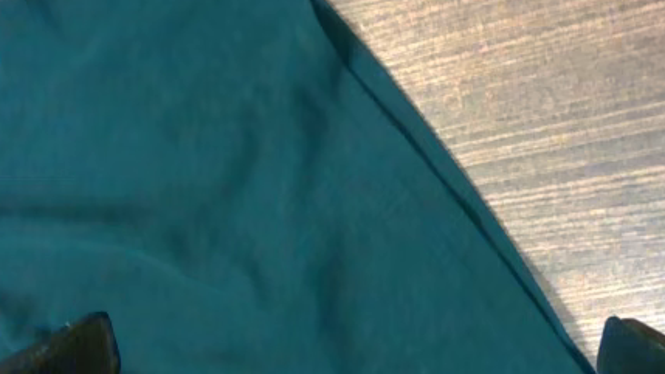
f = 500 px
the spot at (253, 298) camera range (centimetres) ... 28.2
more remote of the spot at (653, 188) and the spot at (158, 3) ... spot at (158, 3)
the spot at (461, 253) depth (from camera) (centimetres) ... 24.6
